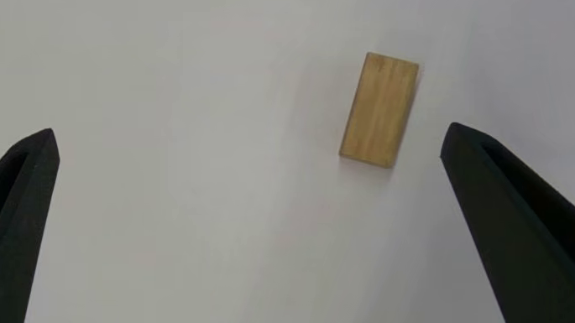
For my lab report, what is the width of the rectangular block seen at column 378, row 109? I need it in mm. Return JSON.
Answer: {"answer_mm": 30}
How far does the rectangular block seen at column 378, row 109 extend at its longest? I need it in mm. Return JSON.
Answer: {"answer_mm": 59}
